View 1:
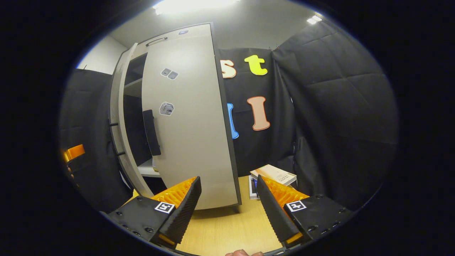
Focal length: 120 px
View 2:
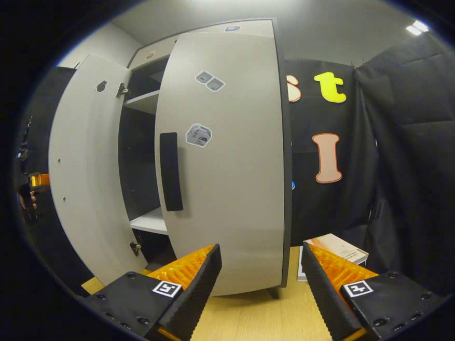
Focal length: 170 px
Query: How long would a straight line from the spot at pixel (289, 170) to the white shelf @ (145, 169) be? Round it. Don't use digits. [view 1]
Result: forty-two inches
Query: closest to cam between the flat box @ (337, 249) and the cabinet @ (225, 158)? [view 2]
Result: the cabinet
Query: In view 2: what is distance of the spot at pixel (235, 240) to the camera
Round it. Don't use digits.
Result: twelve inches
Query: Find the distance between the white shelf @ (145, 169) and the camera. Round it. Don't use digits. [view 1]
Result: sixteen inches
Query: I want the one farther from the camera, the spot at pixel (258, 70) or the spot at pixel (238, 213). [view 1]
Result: the spot at pixel (258, 70)
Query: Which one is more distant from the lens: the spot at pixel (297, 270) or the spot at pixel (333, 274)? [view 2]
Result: the spot at pixel (297, 270)
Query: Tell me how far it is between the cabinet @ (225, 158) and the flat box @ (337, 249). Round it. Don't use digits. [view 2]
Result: twenty-three inches
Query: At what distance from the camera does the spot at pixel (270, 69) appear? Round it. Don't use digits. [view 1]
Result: thirty-five inches
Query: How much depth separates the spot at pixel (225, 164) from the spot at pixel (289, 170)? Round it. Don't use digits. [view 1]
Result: twenty-two inches
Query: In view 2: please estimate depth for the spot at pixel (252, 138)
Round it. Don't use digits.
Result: eleven inches
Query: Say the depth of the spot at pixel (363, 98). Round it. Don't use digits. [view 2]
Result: twenty-seven inches
